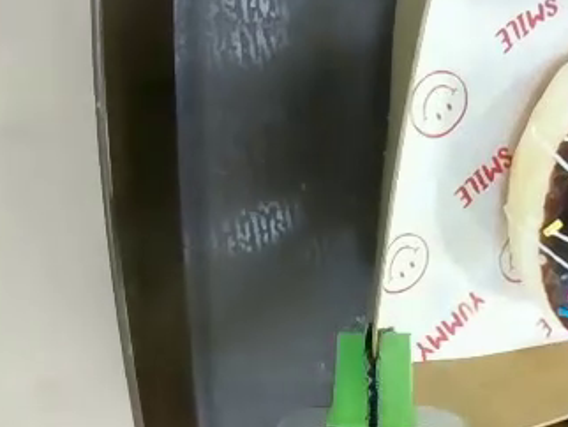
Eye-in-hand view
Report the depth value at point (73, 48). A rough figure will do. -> 0.40 m
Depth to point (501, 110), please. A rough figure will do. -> 0.16 m
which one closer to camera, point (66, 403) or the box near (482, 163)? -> the box near (482, 163)
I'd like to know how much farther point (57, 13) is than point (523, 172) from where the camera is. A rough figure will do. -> 0.23 m
